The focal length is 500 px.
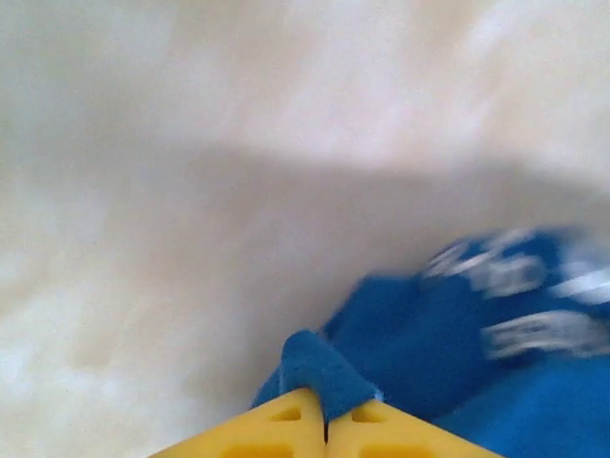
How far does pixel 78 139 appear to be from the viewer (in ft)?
0.500

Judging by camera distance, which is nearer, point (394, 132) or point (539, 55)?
point (394, 132)

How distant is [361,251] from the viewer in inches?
7.29

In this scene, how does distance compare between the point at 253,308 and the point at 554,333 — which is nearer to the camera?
the point at 554,333

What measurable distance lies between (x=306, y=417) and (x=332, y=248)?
105mm

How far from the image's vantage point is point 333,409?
81mm

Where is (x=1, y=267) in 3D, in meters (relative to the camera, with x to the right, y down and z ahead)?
(-0.088, 0.011, 0.147)

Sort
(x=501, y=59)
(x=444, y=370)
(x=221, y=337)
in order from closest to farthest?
(x=444, y=370) < (x=221, y=337) < (x=501, y=59)

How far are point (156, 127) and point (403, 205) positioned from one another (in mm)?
93

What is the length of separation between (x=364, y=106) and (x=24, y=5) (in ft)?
0.364

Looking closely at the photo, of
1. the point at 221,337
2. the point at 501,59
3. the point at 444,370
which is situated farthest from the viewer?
the point at 501,59

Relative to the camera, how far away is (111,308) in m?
0.157

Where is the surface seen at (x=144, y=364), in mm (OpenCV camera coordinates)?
(-51, 43, 161)

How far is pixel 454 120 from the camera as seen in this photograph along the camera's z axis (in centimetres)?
19.7

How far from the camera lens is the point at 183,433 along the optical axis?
0.166 meters

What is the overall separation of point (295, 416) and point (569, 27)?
21.5cm

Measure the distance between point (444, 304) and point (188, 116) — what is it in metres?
0.102

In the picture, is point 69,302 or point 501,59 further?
point 501,59

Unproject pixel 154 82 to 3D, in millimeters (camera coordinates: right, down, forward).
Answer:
(-47, -46, 159)

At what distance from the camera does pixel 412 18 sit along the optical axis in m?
0.189

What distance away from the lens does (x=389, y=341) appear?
0.154 m

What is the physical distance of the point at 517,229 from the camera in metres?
0.209

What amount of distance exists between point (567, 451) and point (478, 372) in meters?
0.031
